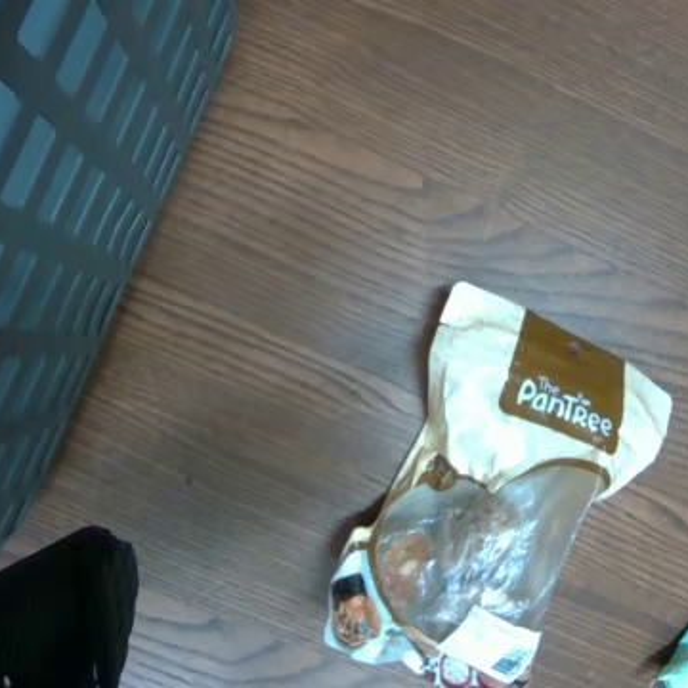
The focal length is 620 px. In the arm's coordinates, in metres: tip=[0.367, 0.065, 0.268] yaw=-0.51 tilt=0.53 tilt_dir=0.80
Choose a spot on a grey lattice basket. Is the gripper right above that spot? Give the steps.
Grey lattice basket: at (8, 107)
Where the gripper would land: (351, 427)
Gap right in the picture ≈ -0.100 m
Gap up in the picture ≈ 0.099 m
Picture right, in the arm's axes = (cos(yaw), sin(yaw)) = (cos(-0.51), sin(-0.51)) = (0.873, -0.488)
Picture up, in the arm's axes = (-sin(yaw), cos(yaw)) = (0.488, 0.873)
Move = gap right × picture right + gap up × picture up = -0.100 × (0.873, -0.488) + 0.099 × (0.488, 0.873) = (-0.039, 0.135) m
Target = tip + move = (0.367, 0.065) + (-0.039, 0.135) = (0.328, 0.200) m
Distance to move = √((-0.039)² + 0.135²) = 0.141 m
Lined up (within 0.02 m)? 0.141 ≥ 0.02, so no
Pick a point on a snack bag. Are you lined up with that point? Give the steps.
Snack bag: at (547, 417)
Where the gripper would land: (351, 427)
Gap right in the picture ≈ 0.101 m
Gap up in the picture ≈ 0.010 m
Picture right, in the arm's axes = (cos(yaw), sin(yaw)) = (cos(-0.51), sin(-0.51)) = (0.873, -0.488)
Picture up, in the arm's axes = (-sin(yaw), cos(yaw)) = (0.488, 0.873)
Move = gap right × picture right + gap up × picture up = 0.101 × (0.873, -0.488) + 0.010 × (0.488, 0.873) = (0.093, -0.041) m
Target = tip + move = (0.367, 0.065) + (0.093, -0.041) = (0.460, 0.024) m
Distance to move = √(0.093² + (-0.041)²) = 0.102 m
Lined up (within 0.02 m)? 0.102 ≥ 0.02, so no
